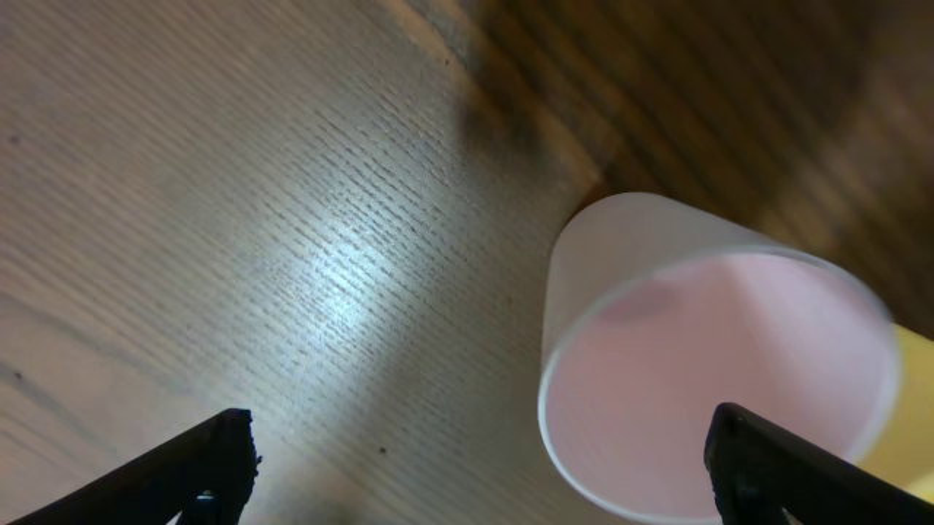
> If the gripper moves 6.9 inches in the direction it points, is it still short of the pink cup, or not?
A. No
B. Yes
A.
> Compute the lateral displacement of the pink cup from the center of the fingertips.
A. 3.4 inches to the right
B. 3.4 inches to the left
A.
